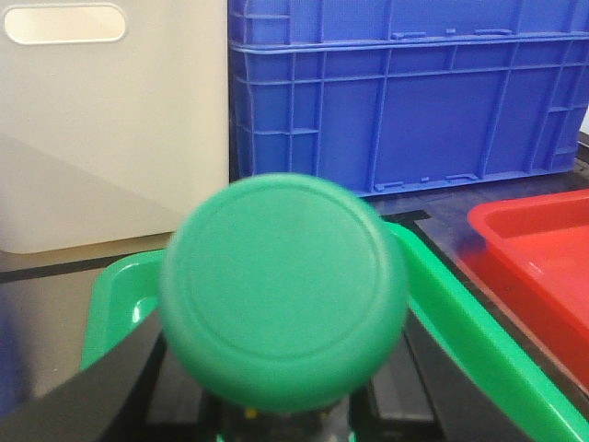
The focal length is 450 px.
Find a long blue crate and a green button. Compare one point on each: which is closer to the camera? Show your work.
Long blue crate: at (385, 119), depth ≈ 46.2 cm
Green button: at (282, 298), depth ≈ 6.7 cm
Depths: 6.7 < 46.2
Closer to the camera: green button
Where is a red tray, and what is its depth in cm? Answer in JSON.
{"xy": [537, 269], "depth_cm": 34.7}
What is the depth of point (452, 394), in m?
0.07
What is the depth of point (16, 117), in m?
0.34
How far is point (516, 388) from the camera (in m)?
0.27
